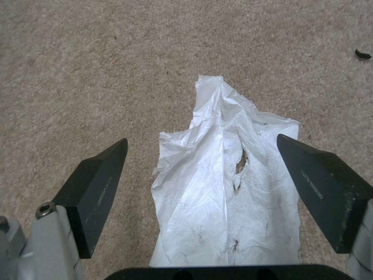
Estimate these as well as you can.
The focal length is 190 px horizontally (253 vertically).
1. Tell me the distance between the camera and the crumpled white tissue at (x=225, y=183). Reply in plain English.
Maybe 0.140 metres.
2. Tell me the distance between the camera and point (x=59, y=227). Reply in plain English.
Maybe 0.068 metres.
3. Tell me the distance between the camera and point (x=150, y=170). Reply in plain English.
Maybe 0.168 metres.
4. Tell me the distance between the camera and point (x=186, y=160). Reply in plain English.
Maybe 0.146 metres.
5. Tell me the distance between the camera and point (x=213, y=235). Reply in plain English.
Maybe 0.128 metres.
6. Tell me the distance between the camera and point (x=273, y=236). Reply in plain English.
Maybe 0.137 metres.
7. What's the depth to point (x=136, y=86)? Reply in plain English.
0.188 metres from the camera.
